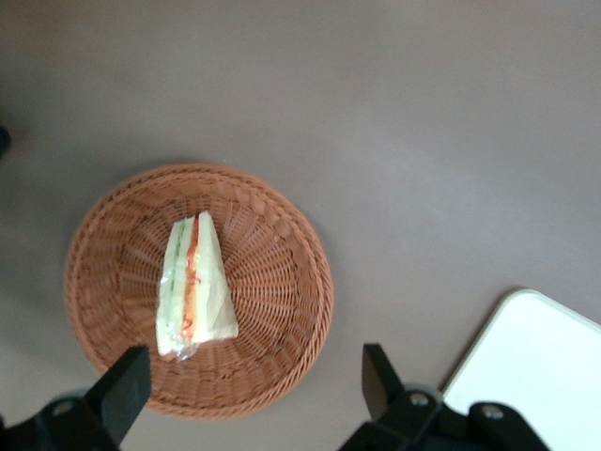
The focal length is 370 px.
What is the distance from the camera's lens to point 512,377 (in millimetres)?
472

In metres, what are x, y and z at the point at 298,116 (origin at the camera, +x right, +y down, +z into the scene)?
(-0.006, -0.132, 0.422)

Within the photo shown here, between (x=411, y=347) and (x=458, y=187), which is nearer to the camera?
(x=458, y=187)

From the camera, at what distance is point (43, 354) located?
0.463 meters

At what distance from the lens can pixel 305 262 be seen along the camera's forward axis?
0.407m

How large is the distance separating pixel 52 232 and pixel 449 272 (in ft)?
1.606

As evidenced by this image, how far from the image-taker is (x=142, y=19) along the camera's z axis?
404 millimetres

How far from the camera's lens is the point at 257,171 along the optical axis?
16.97 inches

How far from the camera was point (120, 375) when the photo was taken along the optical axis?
120 mm

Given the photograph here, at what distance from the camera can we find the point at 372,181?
17.11 inches

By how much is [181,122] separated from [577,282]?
52.4 cm

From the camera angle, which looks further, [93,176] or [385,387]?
[93,176]

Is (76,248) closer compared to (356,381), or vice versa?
(76,248)

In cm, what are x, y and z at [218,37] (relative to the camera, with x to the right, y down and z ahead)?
(-9.6, -21.7, 40.8)

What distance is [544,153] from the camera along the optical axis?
43.1cm

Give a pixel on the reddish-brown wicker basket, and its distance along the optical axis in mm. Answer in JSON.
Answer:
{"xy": [283, 283], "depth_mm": 437}

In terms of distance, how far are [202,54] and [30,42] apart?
0.191 metres

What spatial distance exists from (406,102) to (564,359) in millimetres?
387

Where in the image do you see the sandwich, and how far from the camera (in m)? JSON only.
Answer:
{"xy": [192, 287], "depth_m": 0.351}
